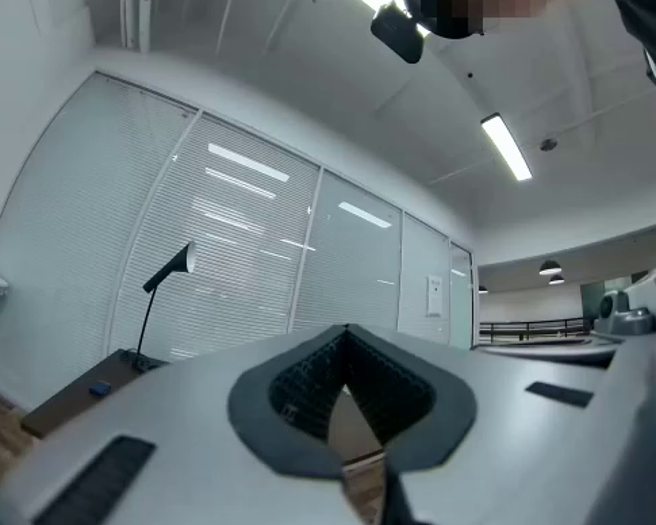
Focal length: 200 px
d(pixel (353, 50), pixel (231, 287)) (metres): 2.34
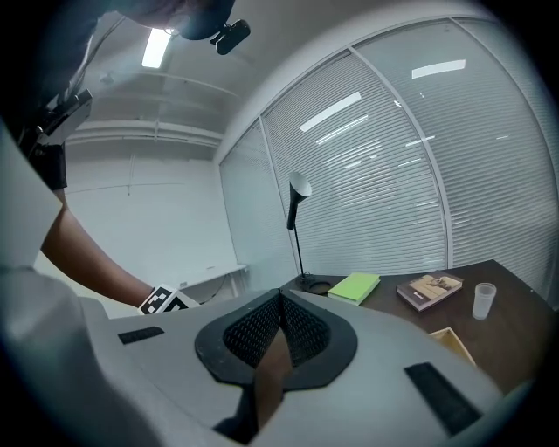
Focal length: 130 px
d(pixel (282, 103), pixel (270, 276)) (metres): 1.67
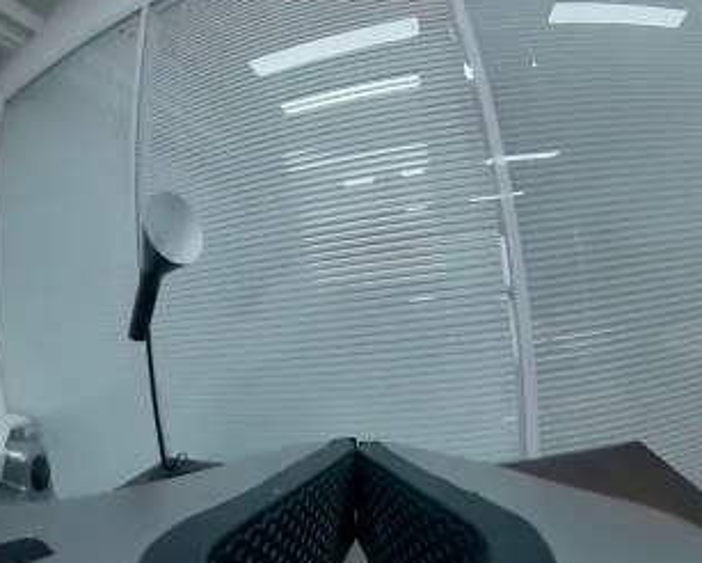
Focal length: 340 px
d(pixel (268, 273), pixel (648, 65)) (metres): 1.16
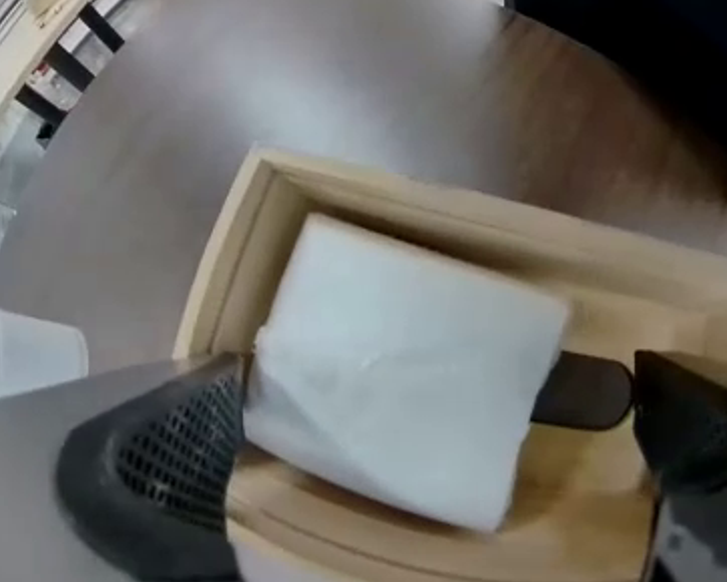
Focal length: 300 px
d(pixel (175, 213), pixel (233, 285)) (metres): 0.14
